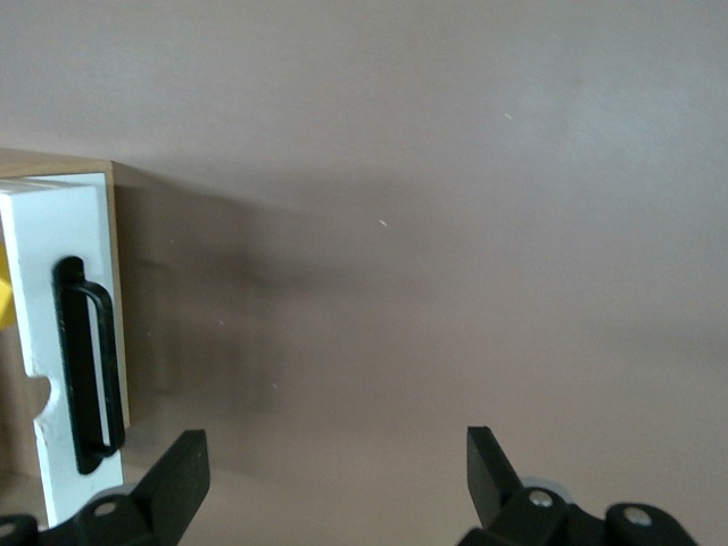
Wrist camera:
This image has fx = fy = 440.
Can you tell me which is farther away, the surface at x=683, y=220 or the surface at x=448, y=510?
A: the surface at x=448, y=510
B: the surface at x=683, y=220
A
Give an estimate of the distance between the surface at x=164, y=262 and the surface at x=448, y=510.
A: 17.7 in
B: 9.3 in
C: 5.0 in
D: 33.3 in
A
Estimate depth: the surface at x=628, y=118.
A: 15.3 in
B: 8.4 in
A
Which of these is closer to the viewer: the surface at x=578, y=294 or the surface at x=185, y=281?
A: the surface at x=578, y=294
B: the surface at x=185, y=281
A
